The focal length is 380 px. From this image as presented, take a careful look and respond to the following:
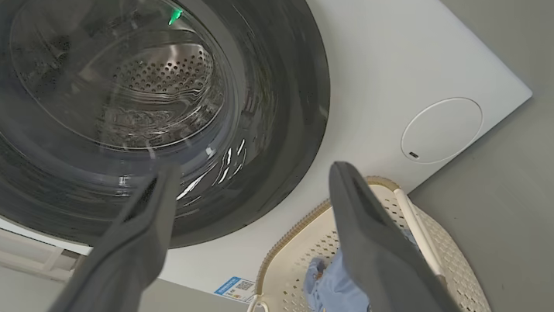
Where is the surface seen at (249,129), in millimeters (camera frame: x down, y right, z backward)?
(-31, -33, -436)

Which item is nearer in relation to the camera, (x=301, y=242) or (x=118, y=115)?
(x=118, y=115)

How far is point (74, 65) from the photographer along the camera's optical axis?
0.426 meters

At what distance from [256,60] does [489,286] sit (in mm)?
379

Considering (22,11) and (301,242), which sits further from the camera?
(301,242)

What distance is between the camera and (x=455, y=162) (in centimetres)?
57.9

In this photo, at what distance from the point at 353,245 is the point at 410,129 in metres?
0.446

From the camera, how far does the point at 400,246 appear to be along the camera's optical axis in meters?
0.081

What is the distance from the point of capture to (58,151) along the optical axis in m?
0.471

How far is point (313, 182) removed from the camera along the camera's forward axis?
0.544 meters

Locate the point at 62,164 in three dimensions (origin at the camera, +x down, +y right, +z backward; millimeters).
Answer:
(12, -278, -475)

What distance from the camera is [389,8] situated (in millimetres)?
387

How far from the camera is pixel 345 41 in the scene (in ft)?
1.330

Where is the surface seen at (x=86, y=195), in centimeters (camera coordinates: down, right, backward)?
(5.3, -25.3, -49.4)

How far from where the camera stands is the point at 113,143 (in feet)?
1.659

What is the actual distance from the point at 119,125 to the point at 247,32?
242mm

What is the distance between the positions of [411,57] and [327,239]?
0.292m

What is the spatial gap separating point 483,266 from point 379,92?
24.7 cm

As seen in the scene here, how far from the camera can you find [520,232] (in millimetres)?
481

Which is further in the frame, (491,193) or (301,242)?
(301,242)

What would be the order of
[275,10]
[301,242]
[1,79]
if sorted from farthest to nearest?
1. [301,242]
2. [1,79]
3. [275,10]

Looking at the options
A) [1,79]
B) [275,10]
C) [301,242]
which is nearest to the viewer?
[275,10]

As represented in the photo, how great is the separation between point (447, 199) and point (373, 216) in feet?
1.723
